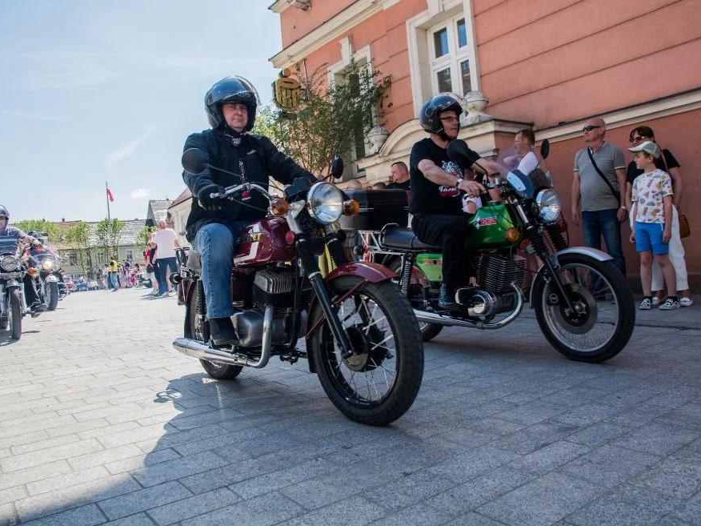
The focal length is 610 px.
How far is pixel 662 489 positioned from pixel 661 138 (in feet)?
21.7

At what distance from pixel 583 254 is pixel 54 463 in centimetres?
350

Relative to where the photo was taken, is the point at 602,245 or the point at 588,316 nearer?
the point at 588,316

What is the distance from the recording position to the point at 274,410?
363 centimetres

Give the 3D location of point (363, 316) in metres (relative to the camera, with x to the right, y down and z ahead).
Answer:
(0.07, 0.29, 3.24)

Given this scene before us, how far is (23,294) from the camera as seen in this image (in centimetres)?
884

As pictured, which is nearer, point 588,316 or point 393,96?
point 588,316

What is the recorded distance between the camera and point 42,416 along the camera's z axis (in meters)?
3.84

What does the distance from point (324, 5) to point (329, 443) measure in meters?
13.1

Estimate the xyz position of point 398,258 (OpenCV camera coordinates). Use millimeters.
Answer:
(442, -37, 5527)

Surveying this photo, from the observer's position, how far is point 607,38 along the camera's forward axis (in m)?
8.20

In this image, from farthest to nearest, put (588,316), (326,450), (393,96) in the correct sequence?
1. (393,96)
2. (588,316)
3. (326,450)

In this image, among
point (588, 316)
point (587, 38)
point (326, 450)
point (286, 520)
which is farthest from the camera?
point (587, 38)

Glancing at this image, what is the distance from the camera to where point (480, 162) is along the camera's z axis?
4660 mm

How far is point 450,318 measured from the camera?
479 cm

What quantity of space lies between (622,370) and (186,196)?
5129 centimetres

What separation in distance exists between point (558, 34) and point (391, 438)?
7.76m

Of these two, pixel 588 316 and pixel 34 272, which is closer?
pixel 588 316

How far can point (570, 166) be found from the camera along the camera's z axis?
878 centimetres

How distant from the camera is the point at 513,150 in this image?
7.81 meters

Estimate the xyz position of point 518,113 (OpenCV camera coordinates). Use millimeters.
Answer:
(2623, -2331, 9443)

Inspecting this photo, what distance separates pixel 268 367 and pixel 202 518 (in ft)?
9.13

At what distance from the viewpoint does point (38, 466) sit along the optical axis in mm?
2898
